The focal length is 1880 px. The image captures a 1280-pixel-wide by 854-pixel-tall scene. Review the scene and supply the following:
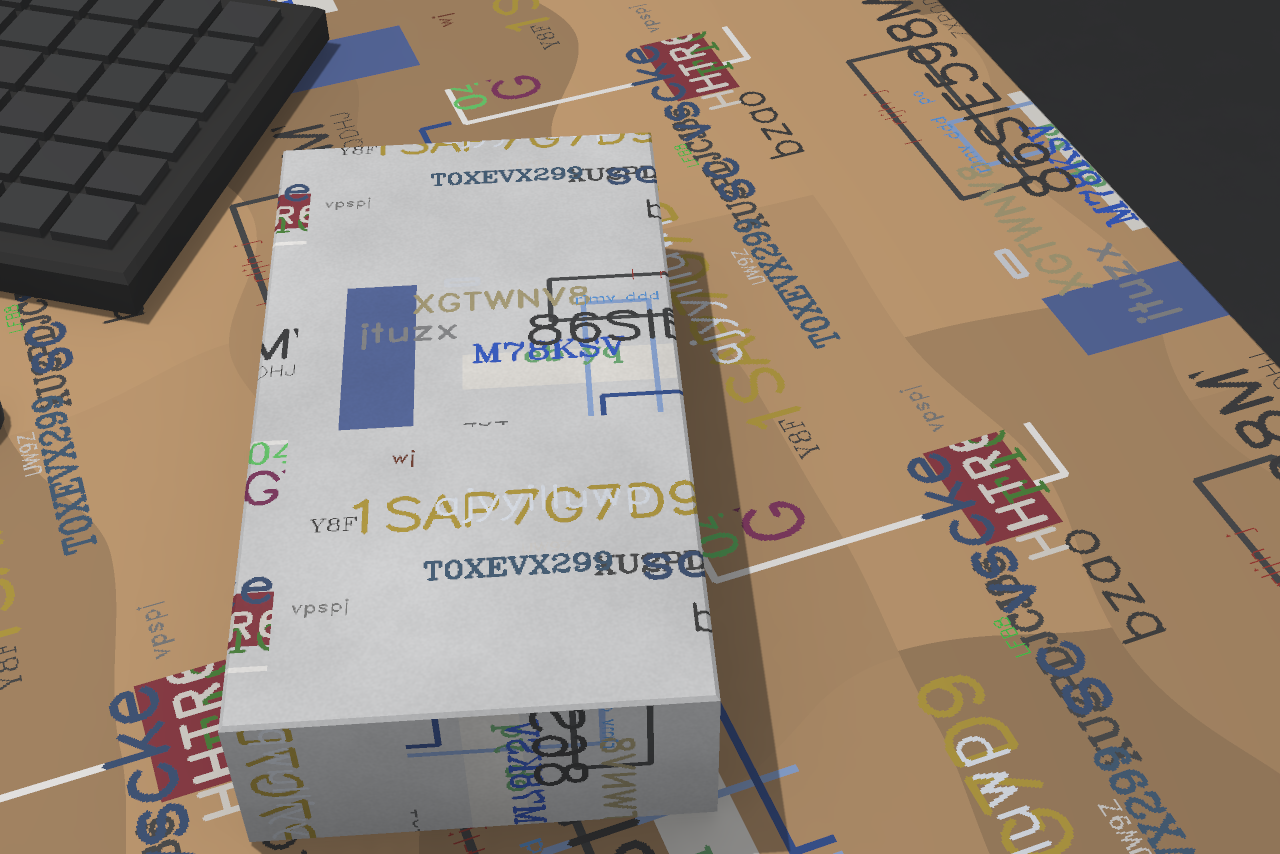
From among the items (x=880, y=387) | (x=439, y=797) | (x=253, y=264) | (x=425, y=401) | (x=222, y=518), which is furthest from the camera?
(x=253, y=264)

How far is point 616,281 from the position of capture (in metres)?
0.43

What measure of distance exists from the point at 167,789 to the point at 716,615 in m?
0.12

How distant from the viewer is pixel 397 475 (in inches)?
15.14

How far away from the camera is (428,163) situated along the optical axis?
46.0 cm

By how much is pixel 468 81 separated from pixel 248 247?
9.3 cm

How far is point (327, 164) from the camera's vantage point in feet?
1.51

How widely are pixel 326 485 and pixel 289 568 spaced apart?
0.075ft

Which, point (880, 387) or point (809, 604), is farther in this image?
point (880, 387)

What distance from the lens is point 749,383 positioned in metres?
0.46

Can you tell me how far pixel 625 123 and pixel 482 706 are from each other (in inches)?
9.35

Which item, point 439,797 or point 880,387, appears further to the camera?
point 880,387

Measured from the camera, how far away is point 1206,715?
15.14 inches

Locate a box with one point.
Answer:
[469, 502]

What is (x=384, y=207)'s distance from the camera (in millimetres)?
448

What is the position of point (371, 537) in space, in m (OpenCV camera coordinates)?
(-0.053, 0.022, 0.372)

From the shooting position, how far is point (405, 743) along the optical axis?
1.136 feet

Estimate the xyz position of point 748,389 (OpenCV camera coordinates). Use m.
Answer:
(0.026, -0.009, 0.456)
